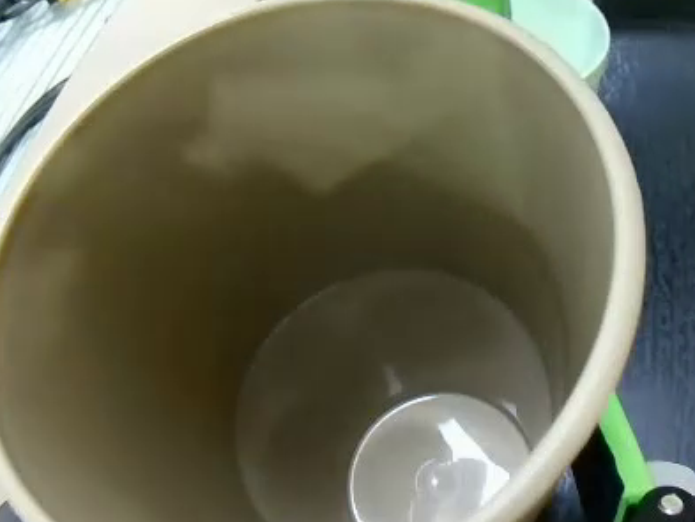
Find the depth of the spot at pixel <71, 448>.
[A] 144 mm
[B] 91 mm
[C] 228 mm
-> [B]
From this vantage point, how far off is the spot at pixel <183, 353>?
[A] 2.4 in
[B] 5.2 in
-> [B]
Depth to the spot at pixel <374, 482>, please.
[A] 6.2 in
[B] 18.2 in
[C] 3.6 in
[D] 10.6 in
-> [A]
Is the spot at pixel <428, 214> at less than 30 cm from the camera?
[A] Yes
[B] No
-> [A]
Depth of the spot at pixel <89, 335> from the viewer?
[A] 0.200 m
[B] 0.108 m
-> [B]
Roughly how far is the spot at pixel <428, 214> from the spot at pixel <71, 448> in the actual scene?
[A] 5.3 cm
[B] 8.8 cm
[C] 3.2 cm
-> [B]
